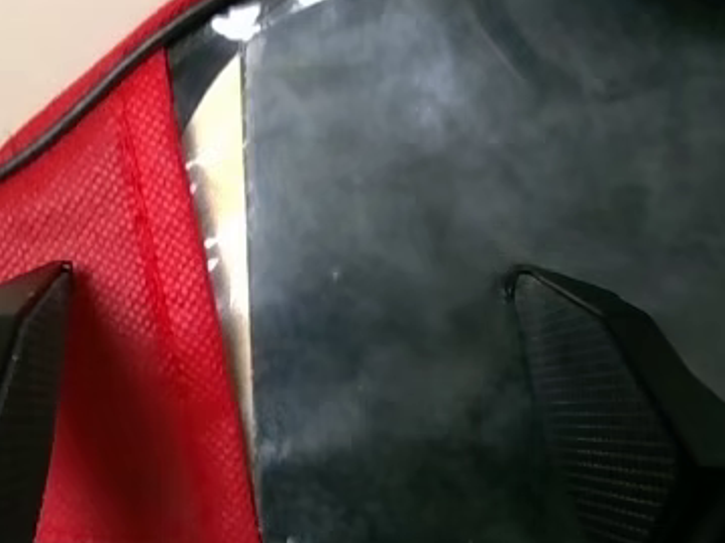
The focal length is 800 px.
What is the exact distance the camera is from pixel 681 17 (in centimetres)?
14.7

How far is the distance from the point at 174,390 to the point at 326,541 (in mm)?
40

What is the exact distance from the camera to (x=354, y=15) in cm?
14.4

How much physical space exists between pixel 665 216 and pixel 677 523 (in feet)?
0.229

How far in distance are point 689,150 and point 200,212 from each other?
8.9 centimetres

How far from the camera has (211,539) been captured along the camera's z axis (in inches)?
5.62

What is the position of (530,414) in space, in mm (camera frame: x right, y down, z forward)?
(30, 26, 150)

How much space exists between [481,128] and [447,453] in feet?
0.196

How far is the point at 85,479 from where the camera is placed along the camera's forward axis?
0.136 m

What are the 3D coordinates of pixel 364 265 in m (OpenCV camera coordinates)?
(0.000, -0.001, 0.147)

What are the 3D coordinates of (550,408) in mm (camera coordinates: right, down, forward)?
(29, 21, 130)

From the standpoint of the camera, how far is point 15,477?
3.60 inches

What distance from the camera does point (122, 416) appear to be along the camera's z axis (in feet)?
0.452

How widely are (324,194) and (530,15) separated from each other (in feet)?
0.161

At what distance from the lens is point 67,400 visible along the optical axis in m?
0.135

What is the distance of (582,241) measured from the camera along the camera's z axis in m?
0.149

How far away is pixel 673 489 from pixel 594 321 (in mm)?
28

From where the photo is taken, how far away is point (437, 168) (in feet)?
0.481
